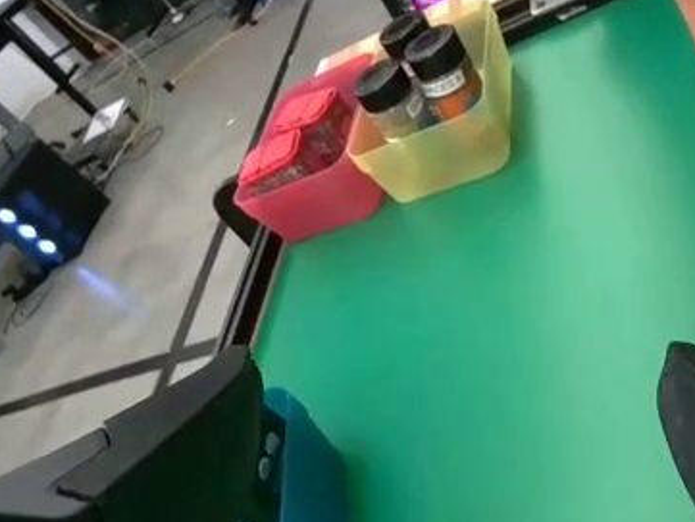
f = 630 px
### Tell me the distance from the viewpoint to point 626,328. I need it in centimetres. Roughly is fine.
Looks like 35 cm.

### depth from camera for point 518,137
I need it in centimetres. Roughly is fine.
Close to 52 cm.

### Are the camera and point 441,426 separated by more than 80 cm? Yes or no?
No.

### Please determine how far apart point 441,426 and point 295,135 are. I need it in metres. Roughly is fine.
roughly 0.30 m

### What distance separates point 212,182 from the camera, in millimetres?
Point 212,182 sits about 3025 mm away.

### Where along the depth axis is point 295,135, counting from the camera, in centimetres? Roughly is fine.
56 cm or so.

